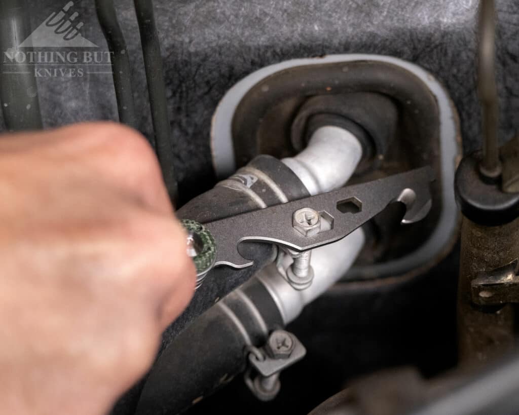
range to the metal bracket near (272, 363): 40.9 cm
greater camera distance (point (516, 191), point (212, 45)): point (212, 45)
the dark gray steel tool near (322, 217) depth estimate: 36.8 cm
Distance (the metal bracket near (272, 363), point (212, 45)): 14.7 cm
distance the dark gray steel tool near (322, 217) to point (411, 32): 9.8 cm
